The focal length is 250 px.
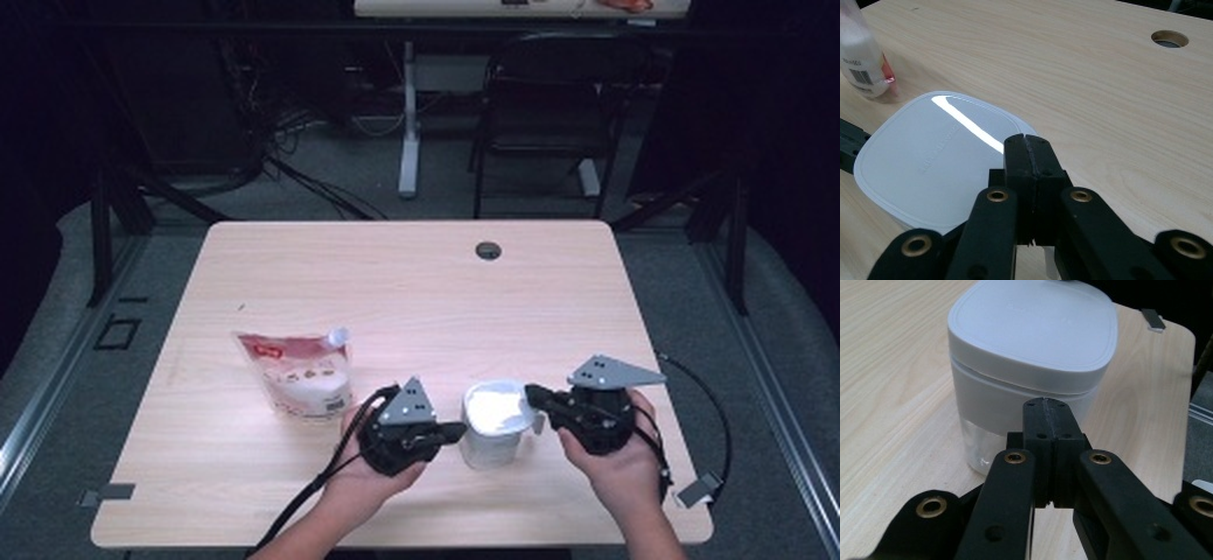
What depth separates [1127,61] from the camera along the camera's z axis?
1.181 feet

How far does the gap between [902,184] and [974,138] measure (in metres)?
0.040

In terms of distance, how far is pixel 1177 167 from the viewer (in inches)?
9.97

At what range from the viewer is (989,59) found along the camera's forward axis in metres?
0.369

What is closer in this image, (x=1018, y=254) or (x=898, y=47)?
(x=1018, y=254)

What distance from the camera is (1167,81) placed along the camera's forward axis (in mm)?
332

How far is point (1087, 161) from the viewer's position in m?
0.258

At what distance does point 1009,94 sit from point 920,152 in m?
0.220

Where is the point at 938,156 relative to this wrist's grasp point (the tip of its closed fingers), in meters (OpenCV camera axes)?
(-0.039, 0.001, 0.001)

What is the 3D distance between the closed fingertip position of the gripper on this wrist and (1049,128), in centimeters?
17.5

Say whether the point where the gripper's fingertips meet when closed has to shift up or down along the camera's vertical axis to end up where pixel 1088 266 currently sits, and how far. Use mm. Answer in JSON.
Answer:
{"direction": "down", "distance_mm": 20}

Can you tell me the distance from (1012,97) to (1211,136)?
8.54 inches

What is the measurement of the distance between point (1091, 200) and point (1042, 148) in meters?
0.031

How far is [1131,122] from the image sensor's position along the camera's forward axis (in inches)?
11.43

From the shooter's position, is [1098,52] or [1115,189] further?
[1098,52]

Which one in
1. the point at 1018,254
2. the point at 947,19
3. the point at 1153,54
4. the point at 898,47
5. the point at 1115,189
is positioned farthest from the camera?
the point at 947,19

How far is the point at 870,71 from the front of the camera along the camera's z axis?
0.885 ft

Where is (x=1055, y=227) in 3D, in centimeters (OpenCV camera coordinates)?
(0.9, 2.7, 7.9)

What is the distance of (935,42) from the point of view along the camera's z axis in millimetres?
404

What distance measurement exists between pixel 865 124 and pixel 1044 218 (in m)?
0.298

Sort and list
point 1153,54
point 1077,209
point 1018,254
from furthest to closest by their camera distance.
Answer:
point 1153,54 > point 1018,254 > point 1077,209

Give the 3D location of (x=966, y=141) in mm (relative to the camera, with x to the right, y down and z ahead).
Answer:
(-30, 1, 122)

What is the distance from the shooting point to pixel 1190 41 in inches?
15.23

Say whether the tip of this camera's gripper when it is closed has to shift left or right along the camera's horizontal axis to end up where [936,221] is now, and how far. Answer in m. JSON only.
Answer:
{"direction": "left", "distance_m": 0.032}

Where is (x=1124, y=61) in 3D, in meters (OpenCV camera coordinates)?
(0.134, -0.108, 0.360)

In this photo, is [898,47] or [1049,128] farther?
[898,47]

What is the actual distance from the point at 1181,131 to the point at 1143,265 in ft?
0.896
